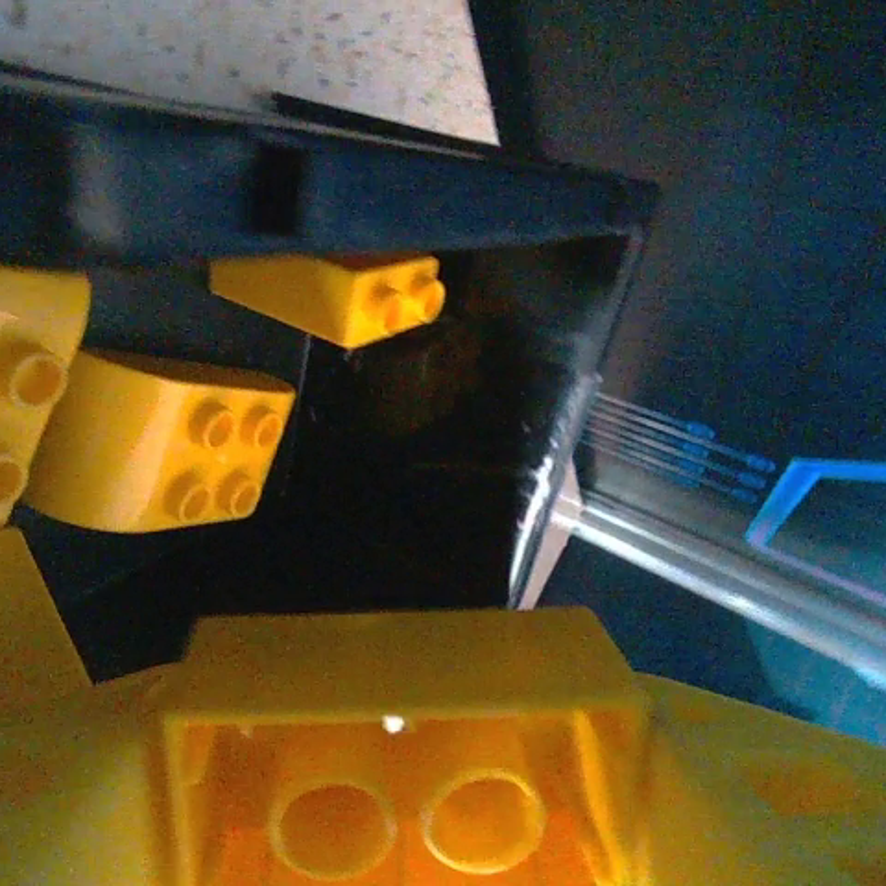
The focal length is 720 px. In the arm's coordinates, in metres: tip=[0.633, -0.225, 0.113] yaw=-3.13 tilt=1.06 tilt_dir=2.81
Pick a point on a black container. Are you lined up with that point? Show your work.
Black container: pixel (82, 185)
Going straight down, the gripper lands at: (404, 706)
Gap right in the image: about -0.013 m
Gap up in the image: about 0.072 m
Image right, in the arm's axes = (cos(yaw), sin(yaw)) = (cos(-3.13), sin(-3.13)) = (-1.000, -0.012)
Image up, in the arm's axes = (-sin(yaw), cos(yaw)) = (0.012, -1.000)
Move = gap right * image right + gap up * image up = -0.013 * (-1.000, -0.012) + 0.072 * (0.012, -1.000) = (0.014, -0.072) m
New position = tip + move = (0.633, -0.225) + (0.014, -0.072) = (0.647, -0.297) m
Length of the move = sqrt(0.014^2 + (-0.072)^2) = 0.073 m
Lined up (within 0.02 m)? 0.073 >= 0.02, so no
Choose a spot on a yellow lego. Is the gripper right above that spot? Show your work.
Yellow lego: pixel (405, 693)
Going straight down, the gripper lands at: (404, 706)
Gap right in the image: about -0.007 m
Gap up in the image: about 0.019 m
Image right, in the arm's axes = (cos(yaw), sin(yaw)) = (cos(-3.13), sin(-3.13)) = (-1.000, -0.012)
Image up, in the arm's axes = (-sin(yaw), cos(yaw)) = (0.012, -1.000)
Move = gap right * image right + gap up * image up = -0.007 * (-1.000, -0.012) + 0.019 * (0.012, -1.000) = (0.007, -0.019) m
New position = tip + move = (0.633, -0.225) + (0.007, -0.019) = (0.640, -0.244) m
Length of the move = sqrt(0.007^2 + (-0.019)^2) = 0.02025 m
Lined up (within 0.02 m)? 0.02025 >= 0.02, so no
